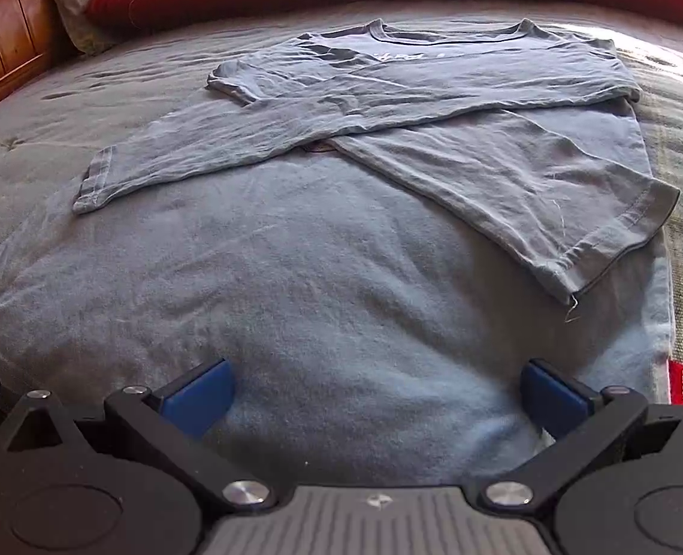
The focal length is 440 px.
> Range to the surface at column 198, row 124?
0.313 m.
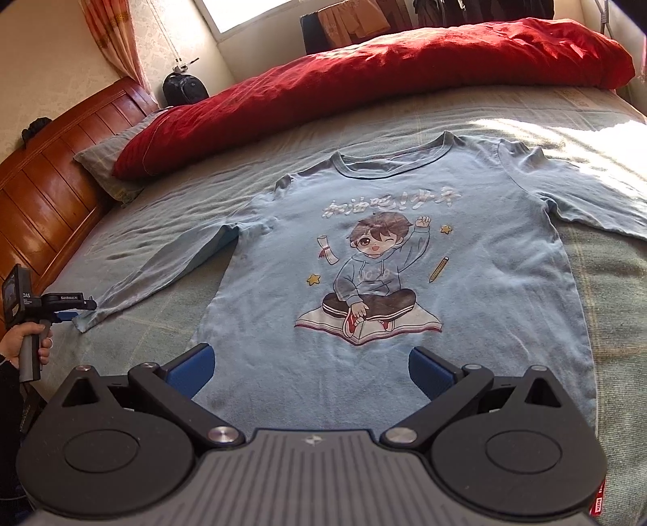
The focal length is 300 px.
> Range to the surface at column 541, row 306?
0.179 m.
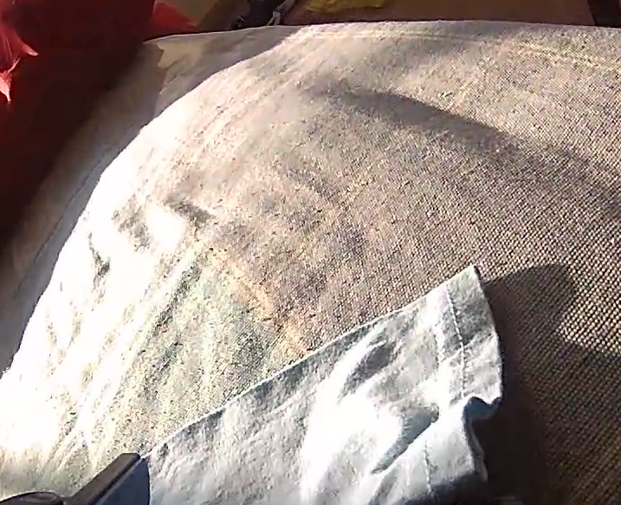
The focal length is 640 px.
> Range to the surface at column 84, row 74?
0.666 m.
